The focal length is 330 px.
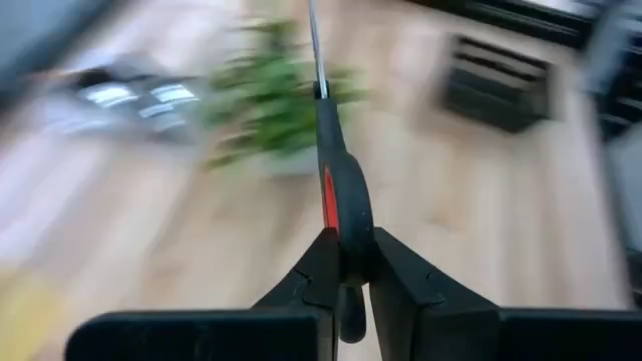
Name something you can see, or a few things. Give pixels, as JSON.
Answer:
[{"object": "blades", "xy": [318, 58]}]

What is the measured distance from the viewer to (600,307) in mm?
342

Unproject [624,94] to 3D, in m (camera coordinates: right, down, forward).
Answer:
(0.500, -0.148, 0.536)

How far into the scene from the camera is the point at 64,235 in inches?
12.26

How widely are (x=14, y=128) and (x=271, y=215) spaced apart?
12.01 inches

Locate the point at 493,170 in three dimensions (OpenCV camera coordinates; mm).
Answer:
(219, -16, 418)

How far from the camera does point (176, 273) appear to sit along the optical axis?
30.7cm

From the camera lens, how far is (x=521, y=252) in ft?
1.194

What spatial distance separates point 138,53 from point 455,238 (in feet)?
1.558

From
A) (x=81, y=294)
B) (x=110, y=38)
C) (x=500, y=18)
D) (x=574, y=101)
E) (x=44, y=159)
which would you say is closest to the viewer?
(x=81, y=294)

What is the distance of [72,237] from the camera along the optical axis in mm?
311

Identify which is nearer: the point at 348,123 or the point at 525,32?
the point at 348,123

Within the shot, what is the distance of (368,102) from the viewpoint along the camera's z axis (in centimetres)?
45.2

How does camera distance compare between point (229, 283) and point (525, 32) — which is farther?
point (525, 32)

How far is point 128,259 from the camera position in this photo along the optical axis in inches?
12.12

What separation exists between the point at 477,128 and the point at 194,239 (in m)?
0.392

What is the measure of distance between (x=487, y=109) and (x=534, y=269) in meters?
0.204

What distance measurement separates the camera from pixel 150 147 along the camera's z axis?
1.211 ft
